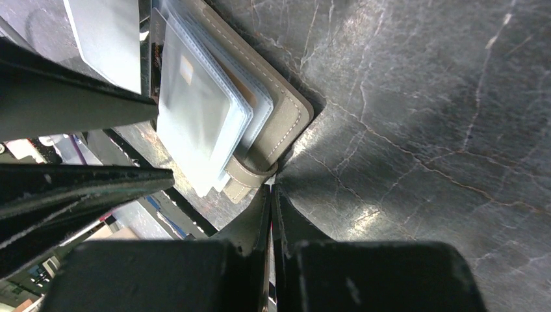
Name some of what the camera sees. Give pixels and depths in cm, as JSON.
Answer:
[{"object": "table", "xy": [364, 221], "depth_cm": 12.1}]

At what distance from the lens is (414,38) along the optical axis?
0.071m

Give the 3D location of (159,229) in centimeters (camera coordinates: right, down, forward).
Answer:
(-17.4, 11.0, 42.5)

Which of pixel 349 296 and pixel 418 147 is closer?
pixel 349 296

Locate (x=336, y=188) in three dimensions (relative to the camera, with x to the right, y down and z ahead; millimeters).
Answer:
(27, 14, 121)

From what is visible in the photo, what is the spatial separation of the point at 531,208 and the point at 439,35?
0.053 meters

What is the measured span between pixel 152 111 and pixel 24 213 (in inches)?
2.67

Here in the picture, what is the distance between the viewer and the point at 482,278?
0.319 feet

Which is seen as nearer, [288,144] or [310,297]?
[310,297]

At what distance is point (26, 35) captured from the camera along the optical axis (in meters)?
0.329

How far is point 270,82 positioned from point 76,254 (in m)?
0.085

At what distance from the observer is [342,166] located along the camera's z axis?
0.367 ft

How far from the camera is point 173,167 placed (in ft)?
0.795

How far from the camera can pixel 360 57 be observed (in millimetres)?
83

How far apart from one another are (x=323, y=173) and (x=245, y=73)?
2.07 inches

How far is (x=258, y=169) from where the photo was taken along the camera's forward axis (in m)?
0.135

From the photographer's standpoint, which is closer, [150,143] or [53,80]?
[53,80]

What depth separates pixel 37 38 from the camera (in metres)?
0.308
